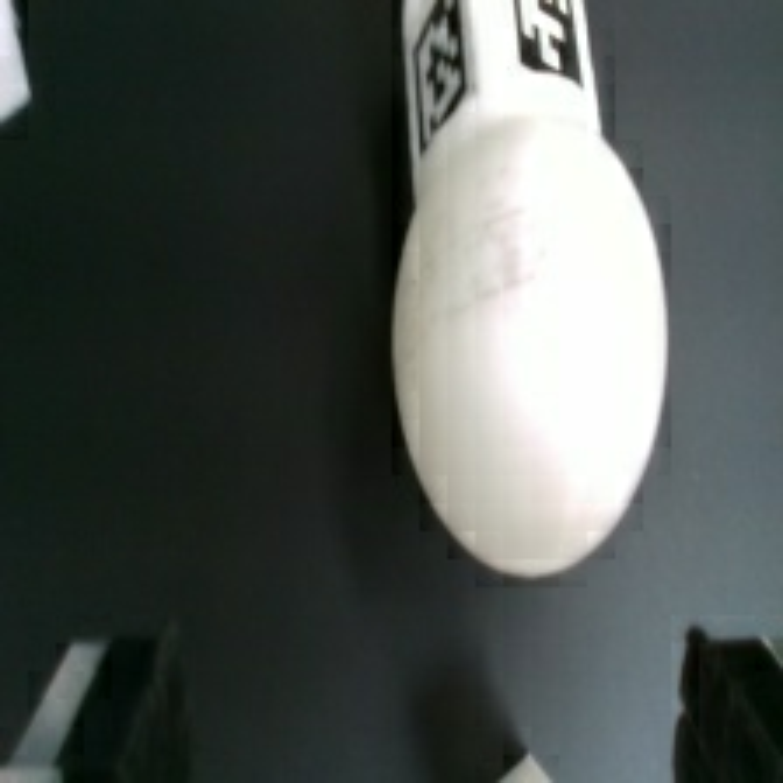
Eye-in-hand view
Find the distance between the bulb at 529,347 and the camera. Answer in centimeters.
about 10.1 centimeters
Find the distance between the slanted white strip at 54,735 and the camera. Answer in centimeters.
about 6.6 centimeters
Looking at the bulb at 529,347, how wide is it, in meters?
about 0.054 meters
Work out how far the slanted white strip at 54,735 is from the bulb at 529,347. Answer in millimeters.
about 79 millimeters
